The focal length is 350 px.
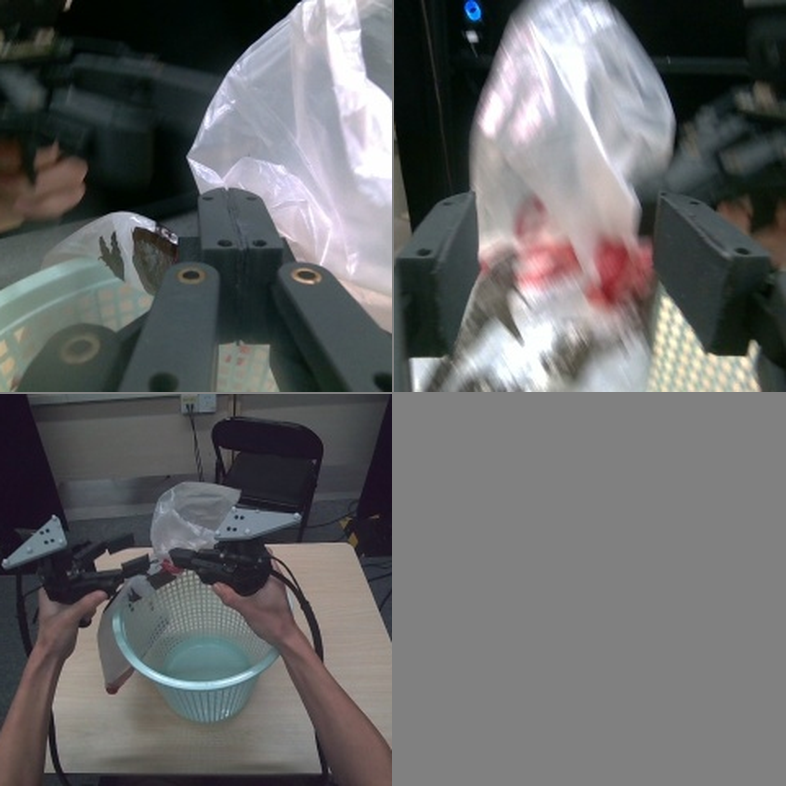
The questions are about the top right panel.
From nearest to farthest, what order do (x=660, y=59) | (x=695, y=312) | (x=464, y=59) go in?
(x=695, y=312) → (x=660, y=59) → (x=464, y=59)

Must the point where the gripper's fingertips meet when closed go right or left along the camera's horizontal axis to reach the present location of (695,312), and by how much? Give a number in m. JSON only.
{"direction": "right", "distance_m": 0.032}

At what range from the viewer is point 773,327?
2.82 inches

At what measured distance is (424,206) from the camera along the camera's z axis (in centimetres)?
146.1

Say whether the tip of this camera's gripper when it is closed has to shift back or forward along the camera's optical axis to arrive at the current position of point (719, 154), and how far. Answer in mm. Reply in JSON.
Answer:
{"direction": "forward", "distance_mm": 85}

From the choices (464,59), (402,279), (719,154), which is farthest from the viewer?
(464,59)

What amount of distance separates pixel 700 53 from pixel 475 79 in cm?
91.1

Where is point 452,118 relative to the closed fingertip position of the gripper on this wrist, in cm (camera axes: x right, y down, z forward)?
(-59.4, -34.6, 135.4)

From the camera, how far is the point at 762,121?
0.660 feet

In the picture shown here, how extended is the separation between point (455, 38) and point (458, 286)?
1.60m

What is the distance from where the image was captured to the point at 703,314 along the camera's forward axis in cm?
8.5

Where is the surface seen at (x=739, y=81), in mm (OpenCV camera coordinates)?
(445, -350, 1157)

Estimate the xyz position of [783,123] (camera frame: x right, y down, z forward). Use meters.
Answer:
(0.096, -0.037, 0.196)

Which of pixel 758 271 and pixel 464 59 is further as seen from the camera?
pixel 464 59

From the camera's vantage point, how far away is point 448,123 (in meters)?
1.46

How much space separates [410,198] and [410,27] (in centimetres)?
67.7

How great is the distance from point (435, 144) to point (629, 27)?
2.945 feet

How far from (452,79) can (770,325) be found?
159.2cm

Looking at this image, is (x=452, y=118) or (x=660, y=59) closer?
(x=660, y=59)

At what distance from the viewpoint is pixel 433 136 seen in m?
1.43

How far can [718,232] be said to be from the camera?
8.5 cm

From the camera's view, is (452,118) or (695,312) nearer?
(695,312)

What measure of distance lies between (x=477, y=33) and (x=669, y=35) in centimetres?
75.5

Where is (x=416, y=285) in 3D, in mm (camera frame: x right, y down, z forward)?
(-36, 18, 68)

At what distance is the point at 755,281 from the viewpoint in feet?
0.25

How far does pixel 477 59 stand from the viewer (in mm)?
1429

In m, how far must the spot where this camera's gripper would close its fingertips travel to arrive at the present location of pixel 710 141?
0.12
